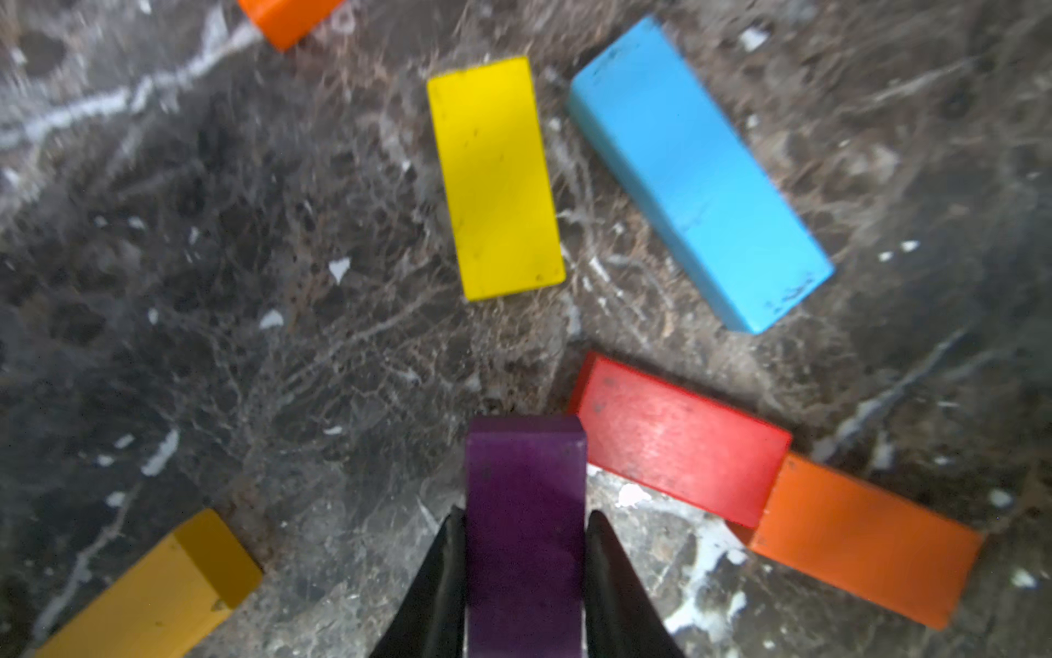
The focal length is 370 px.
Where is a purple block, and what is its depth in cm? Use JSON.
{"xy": [524, 472], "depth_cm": 8.6}
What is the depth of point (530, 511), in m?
0.086
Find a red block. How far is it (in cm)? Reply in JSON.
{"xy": [678, 438], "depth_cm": 10.7}
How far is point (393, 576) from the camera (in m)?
0.125
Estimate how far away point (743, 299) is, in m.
0.105
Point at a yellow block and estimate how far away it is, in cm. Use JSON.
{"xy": [495, 177], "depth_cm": 10.6}
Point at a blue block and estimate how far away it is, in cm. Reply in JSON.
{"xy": [695, 171], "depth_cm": 10.4}
